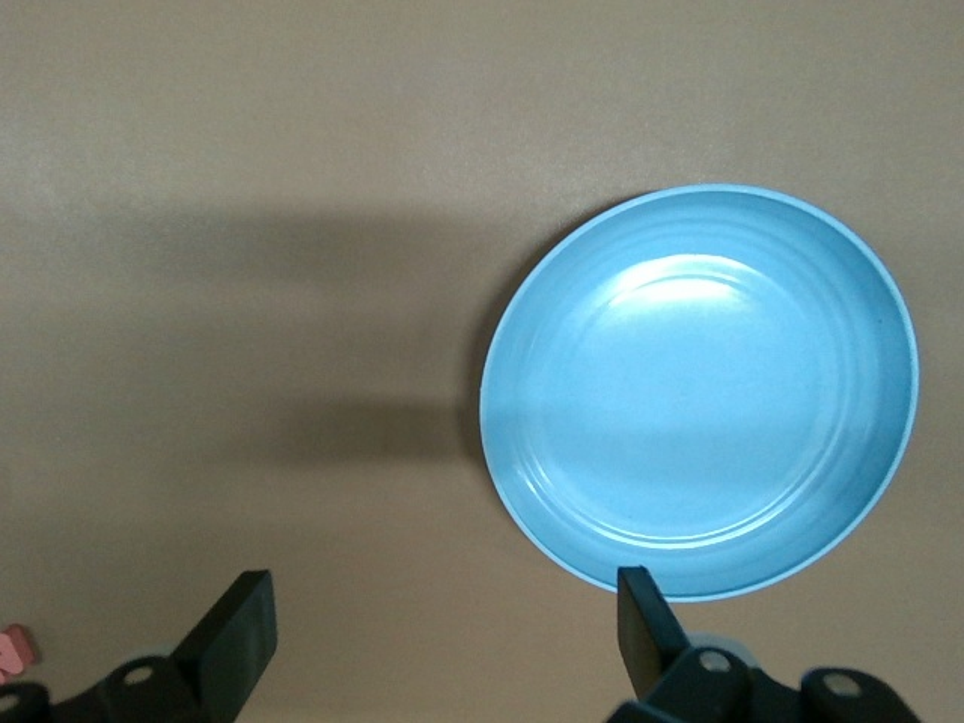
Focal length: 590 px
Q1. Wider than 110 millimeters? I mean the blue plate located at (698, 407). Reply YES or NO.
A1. YES

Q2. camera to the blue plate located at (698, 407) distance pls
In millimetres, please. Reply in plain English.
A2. Around 283 millimeters.

